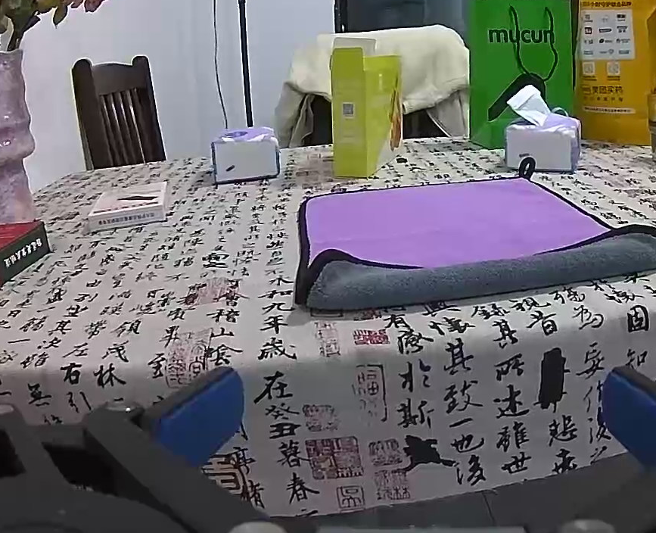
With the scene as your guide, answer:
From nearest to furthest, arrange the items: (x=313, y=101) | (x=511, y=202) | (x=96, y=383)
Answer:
(x=96, y=383), (x=511, y=202), (x=313, y=101)

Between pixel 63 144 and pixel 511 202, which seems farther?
pixel 63 144

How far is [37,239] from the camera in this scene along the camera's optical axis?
564 millimetres

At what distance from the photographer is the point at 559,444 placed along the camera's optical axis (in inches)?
13.92

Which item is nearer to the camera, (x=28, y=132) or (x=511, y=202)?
(x=511, y=202)

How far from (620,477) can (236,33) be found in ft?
6.596

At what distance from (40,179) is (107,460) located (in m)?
1.038

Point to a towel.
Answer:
(466, 232)

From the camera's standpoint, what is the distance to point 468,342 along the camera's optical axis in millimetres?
339

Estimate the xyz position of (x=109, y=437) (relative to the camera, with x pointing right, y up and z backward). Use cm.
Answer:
(-3.7, -2.8, -8.5)

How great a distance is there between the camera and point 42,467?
0.074m

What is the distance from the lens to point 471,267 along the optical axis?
0.395 metres

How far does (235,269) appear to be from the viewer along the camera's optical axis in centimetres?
48.7

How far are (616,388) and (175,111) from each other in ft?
6.150

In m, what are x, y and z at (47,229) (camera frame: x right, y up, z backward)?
(-0.368, 0.043, -0.670)

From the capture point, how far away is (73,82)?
3.603 ft

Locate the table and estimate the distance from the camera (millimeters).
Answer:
(504, 335), 340 millimeters

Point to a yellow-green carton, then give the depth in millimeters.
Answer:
(364, 115), 745 millimeters

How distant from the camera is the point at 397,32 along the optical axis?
166.9 cm

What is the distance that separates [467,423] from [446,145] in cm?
72.1
